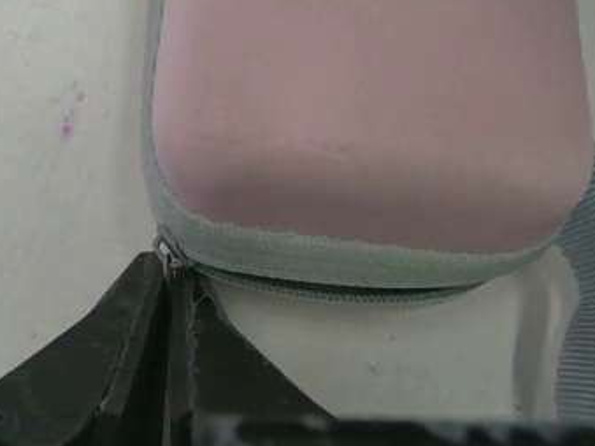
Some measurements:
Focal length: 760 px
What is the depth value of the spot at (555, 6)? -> about 12.5 cm
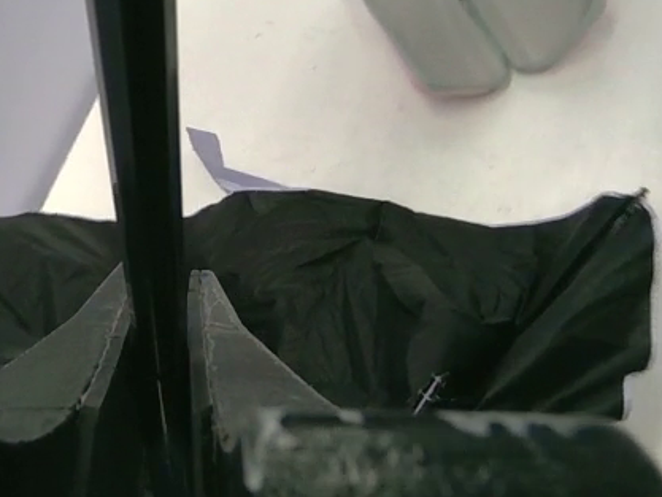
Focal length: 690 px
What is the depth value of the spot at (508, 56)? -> about 55.0 cm
